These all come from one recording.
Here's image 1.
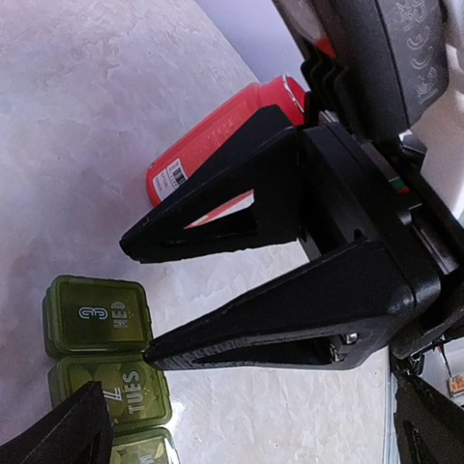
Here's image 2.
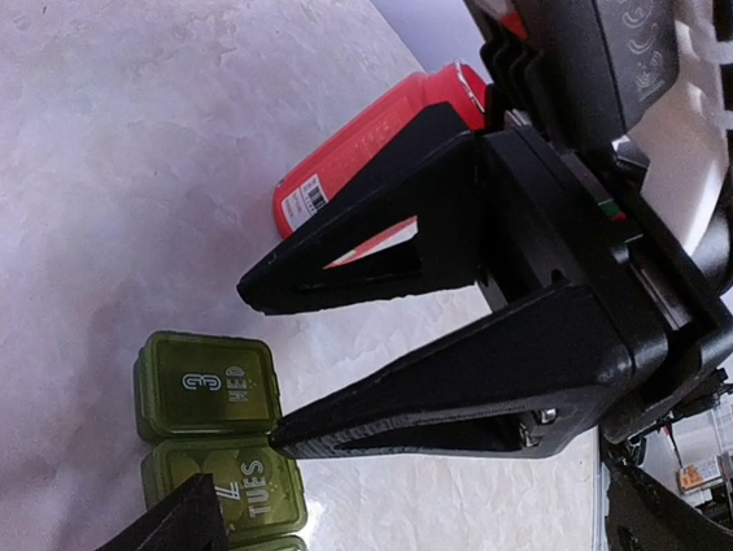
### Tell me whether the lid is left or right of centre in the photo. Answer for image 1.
left

